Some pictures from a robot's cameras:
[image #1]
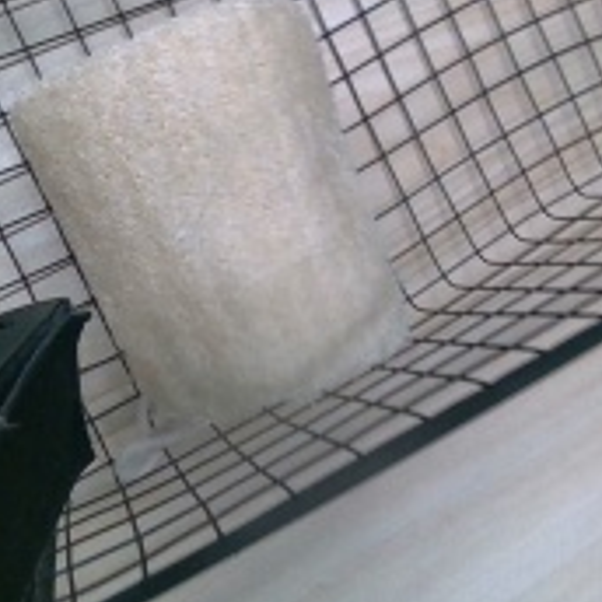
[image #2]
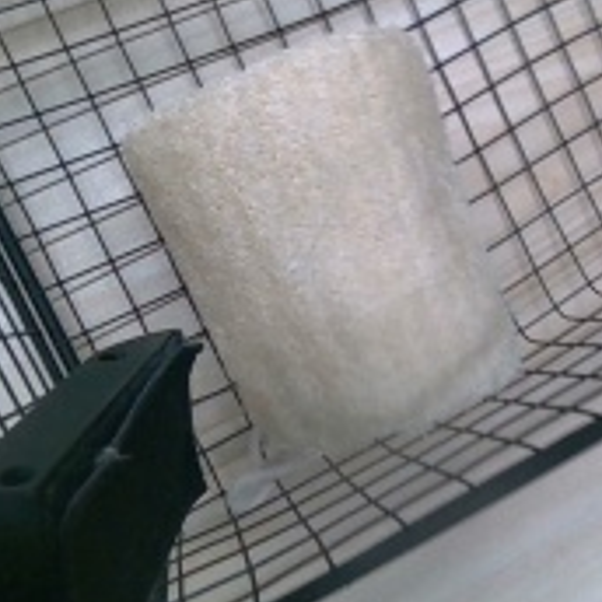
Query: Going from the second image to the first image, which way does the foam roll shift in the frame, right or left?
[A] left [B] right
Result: A
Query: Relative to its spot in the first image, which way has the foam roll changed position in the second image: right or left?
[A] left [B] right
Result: B
